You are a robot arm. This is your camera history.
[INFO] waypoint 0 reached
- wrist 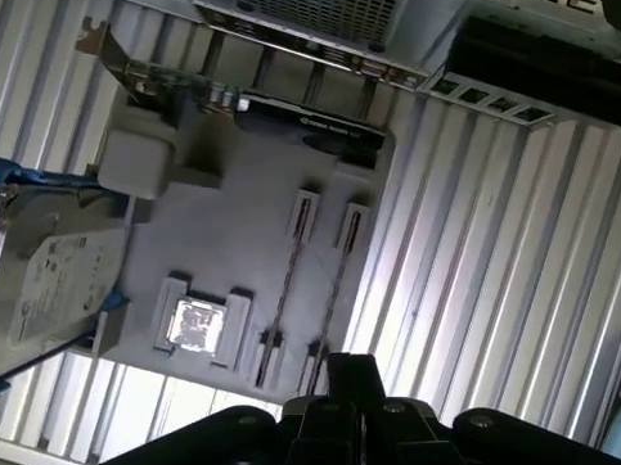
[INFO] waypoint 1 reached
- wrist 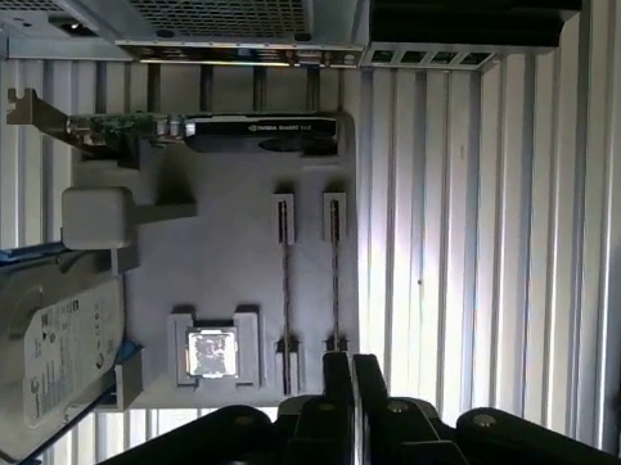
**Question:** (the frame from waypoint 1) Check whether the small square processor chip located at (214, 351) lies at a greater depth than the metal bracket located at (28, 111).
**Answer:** yes

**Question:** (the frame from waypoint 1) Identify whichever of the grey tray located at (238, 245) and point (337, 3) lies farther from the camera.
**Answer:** grey tray located at (238, 245)

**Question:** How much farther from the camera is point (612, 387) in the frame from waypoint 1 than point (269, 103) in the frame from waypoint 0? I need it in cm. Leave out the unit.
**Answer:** 9.2

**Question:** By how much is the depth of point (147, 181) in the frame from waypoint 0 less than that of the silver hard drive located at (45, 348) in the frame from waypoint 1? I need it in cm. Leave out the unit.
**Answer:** 4.0

